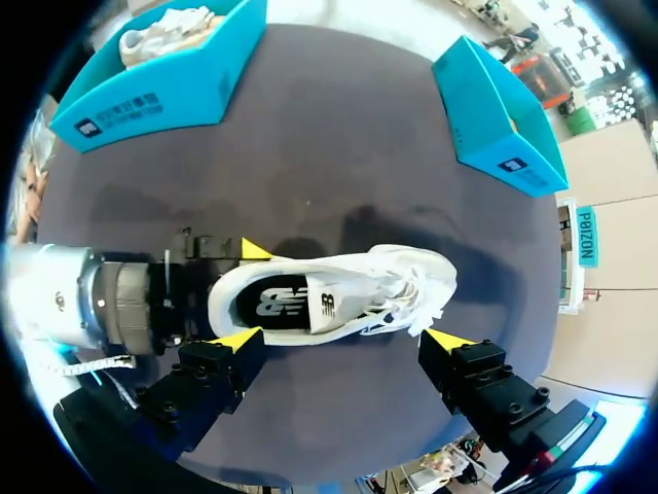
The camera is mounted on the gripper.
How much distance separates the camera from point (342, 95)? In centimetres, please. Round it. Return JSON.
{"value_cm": 29}
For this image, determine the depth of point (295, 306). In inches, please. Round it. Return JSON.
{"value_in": 9}
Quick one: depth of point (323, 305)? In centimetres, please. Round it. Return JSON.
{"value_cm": 17}
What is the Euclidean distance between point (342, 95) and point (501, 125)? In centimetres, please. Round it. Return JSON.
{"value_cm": 26}
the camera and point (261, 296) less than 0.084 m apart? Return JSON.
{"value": false}
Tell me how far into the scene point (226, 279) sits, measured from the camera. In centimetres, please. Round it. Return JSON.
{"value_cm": 14}
